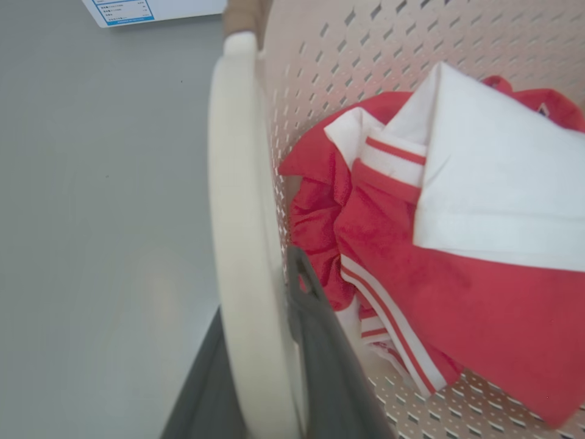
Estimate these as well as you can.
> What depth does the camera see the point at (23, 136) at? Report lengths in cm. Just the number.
24.0
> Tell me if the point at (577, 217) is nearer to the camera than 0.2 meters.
Yes
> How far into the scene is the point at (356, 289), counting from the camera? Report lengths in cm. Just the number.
18.3
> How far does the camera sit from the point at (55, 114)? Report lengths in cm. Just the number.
24.5
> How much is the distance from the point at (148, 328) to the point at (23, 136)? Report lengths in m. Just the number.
0.199
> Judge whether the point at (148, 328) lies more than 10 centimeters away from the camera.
Yes
